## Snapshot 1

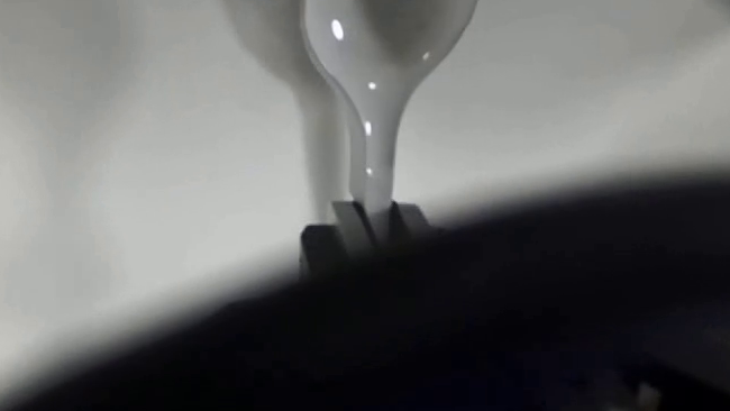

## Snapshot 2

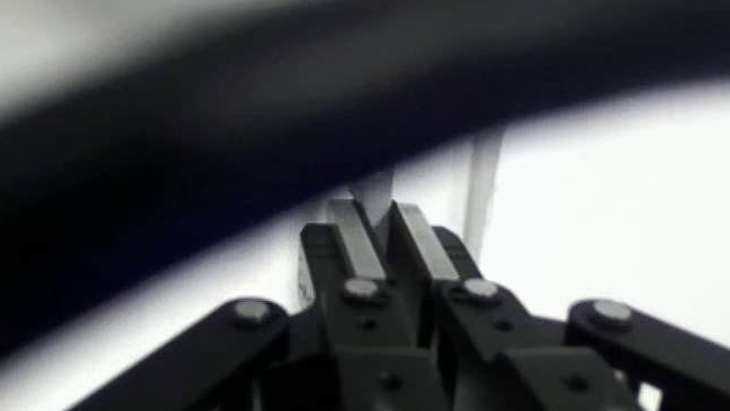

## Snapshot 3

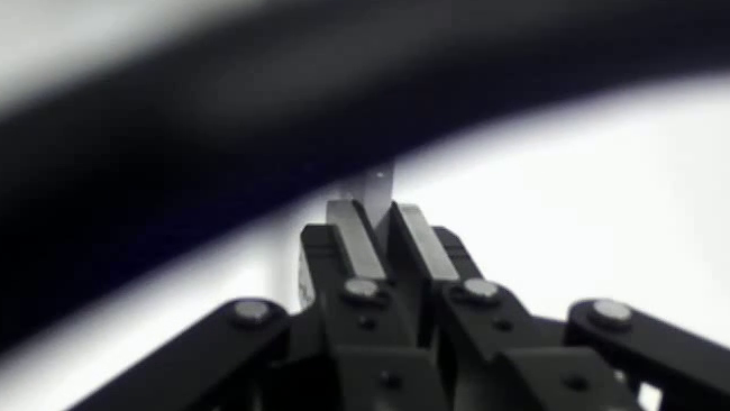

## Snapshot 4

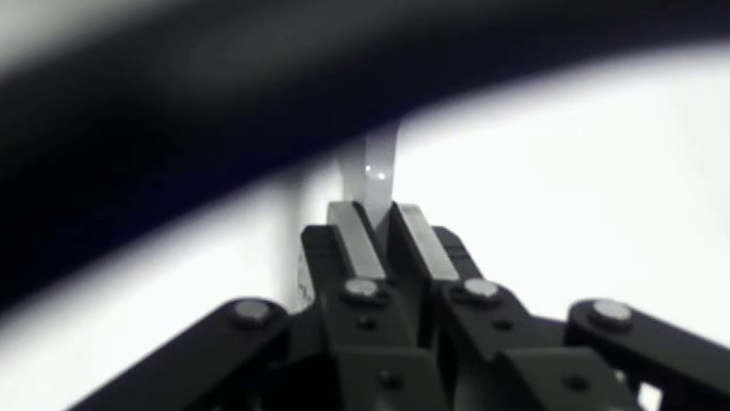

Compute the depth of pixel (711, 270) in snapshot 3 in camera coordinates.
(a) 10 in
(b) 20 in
a

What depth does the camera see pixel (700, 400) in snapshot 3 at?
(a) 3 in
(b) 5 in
b

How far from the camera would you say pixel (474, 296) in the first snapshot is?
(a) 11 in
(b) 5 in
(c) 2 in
b

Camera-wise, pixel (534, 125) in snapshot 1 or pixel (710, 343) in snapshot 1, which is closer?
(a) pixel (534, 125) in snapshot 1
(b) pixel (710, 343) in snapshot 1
b

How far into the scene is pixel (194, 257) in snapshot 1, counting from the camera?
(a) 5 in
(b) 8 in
b

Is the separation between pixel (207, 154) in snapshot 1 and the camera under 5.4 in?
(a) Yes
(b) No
b

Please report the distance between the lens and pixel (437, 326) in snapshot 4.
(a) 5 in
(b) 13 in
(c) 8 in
a

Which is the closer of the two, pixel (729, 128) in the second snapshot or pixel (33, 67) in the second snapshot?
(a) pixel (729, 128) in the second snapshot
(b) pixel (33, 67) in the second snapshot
b

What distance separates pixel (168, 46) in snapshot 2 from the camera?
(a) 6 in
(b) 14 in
a

